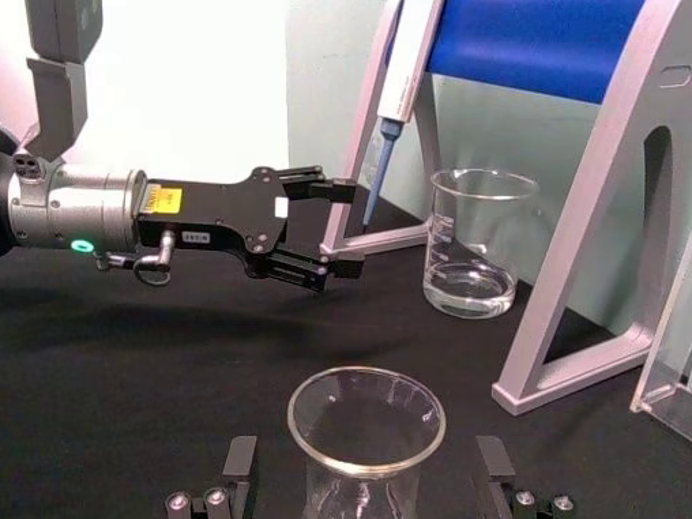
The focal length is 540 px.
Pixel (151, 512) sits 11.2 inches from the camera.
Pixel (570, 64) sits 13.8 inches from the camera.
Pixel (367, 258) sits 23.7 inches from the camera.
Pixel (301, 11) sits 36.8 inches from the camera.
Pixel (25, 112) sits 36.4 inches from the camera.
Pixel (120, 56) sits 36.8 inches from the camera.
